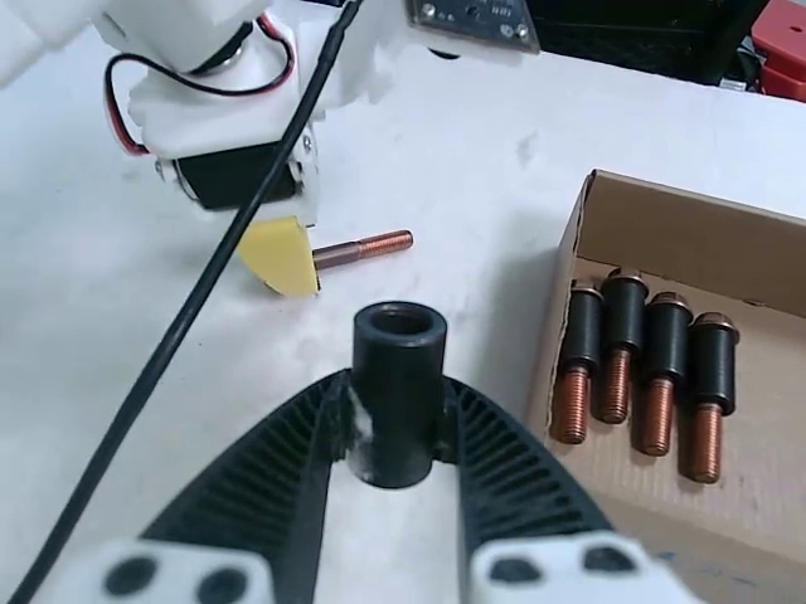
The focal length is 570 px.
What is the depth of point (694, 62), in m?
0.61
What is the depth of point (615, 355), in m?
0.23
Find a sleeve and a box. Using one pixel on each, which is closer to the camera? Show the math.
Sleeve: at (397, 391), depth ≈ 11.8 cm
Box: at (704, 232), depth ≈ 25.1 cm
Depths: 11.8 < 25.1
Answer: sleeve
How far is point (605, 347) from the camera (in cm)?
23.5
